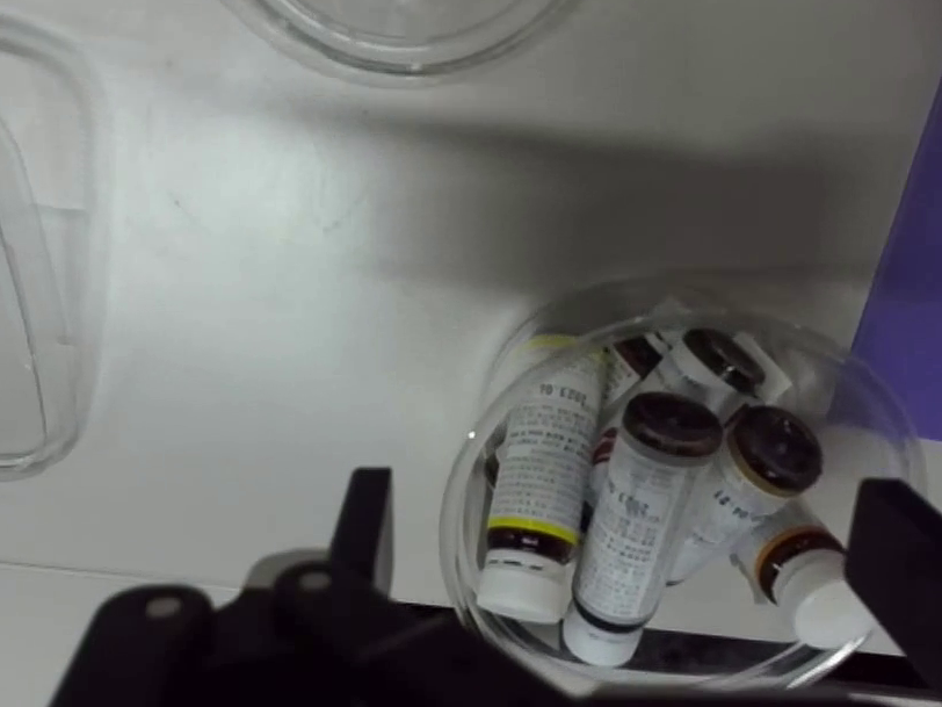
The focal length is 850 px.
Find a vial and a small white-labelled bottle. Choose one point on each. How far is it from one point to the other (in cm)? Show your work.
Vial: pixel (671, 424), depth ≈ 20.7 cm
Small white-labelled bottle: pixel (536, 505), depth ≈ 22.0 cm
Difference in the image plane ≈ 3.8 cm
Depth difference = 22.0 − 20.7 = 1.3 cm
Straight-line distance = √(difference in the image plane² + depth difference²) = √(3.8² + 1.3²) = 4.0 cm
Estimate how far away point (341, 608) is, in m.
0.110
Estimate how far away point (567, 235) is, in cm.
25.4
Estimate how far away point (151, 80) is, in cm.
23.8
